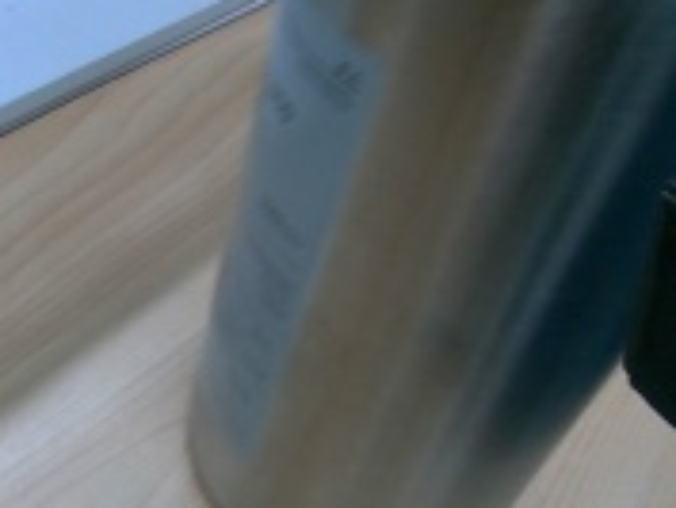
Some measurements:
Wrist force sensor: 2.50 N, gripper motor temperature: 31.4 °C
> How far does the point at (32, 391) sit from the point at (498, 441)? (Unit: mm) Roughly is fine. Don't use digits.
One hundred twenty-four millimetres
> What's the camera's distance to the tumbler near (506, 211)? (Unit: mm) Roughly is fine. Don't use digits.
One hundred thirty-eight millimetres
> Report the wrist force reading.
2.50 N
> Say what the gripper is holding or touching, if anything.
It isn't clear that the gripper is holding or touching anything, as only a dark part shows at the right edge.
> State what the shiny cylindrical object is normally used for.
probably holding liquid
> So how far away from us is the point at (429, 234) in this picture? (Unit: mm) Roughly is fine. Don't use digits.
One hundred forty-four millimetres
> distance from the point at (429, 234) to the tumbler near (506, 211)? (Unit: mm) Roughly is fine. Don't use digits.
Thirteen millimetres
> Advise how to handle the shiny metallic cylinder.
grip its sides firmly and keep it upright
